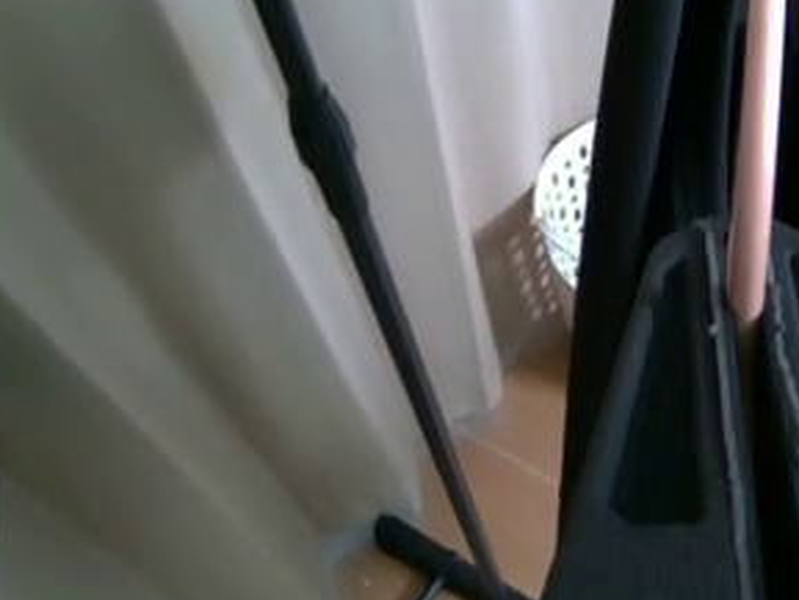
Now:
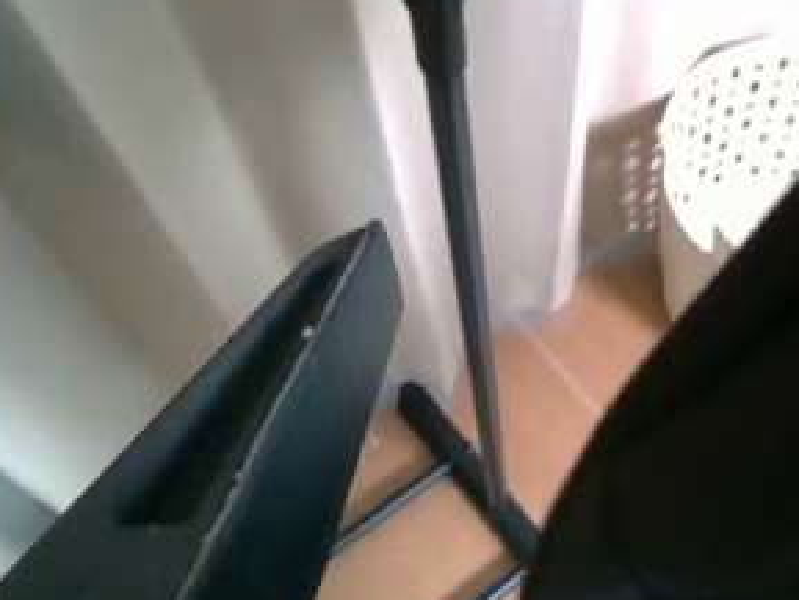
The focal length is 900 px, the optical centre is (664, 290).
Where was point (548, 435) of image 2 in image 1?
[521, 522]
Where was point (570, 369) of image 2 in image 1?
[520, 455]
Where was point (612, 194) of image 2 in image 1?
[510, 289]
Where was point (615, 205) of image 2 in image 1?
[515, 298]
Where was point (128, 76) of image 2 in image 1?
[77, 304]
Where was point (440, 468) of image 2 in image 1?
[434, 584]
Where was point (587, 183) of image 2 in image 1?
[486, 289]
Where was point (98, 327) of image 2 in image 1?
[91, 543]
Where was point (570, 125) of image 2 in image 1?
[458, 238]
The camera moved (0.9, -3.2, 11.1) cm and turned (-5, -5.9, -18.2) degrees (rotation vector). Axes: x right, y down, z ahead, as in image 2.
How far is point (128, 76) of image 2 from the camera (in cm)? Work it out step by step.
Match in image 1: (77, 304)
Lens distortion: small
Corrected for the turn = (77, 304) rotated by (5, 5.9, 18.2) degrees = (230, 66)
Disparity in x = 230 - 128 = 102 px
Pixels from centre = 230 - 664 = -434 px
Depth = (focal length · move right - pixels from centre · move ahead) / disparity = (900 · 0.9 - (-434) · 11.1) / 102 = (810 - (-4817.4)) / 102 = 5627.4 / 102 = 55.2 cm
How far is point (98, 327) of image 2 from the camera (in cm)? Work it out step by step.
Match in image 1: (91, 543)
Lens distortion: small
Corrected for the turn = (91, 543) rotated by (5, 5.9, 18.2) degrees = (184, 286)
Disparity in x = 184 - 98 = 86 px
Pixels from centre = 184 - 664 = -480 px
Depth = (focal length · move right - pixels from centre · move ahead) / disparity = (900 · 0.9 - (-480) · 11.1) / 86 = (810 - (-5328)) / 86 = 6138 / 86 = 71.4 cm
